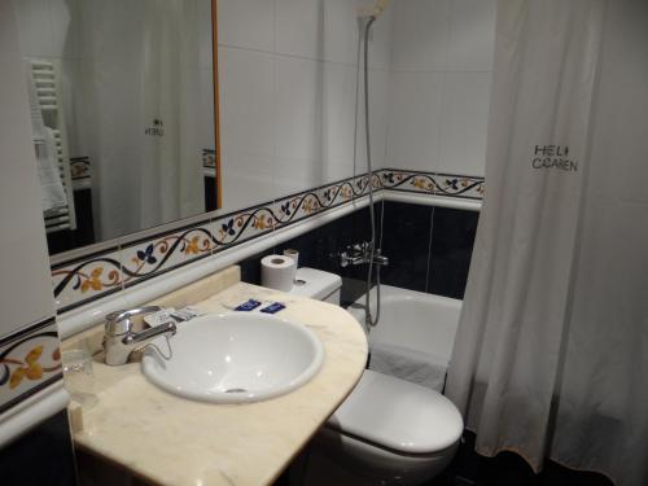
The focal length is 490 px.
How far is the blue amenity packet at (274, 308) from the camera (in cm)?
136.1
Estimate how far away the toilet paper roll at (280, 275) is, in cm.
164.3
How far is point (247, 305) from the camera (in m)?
1.377
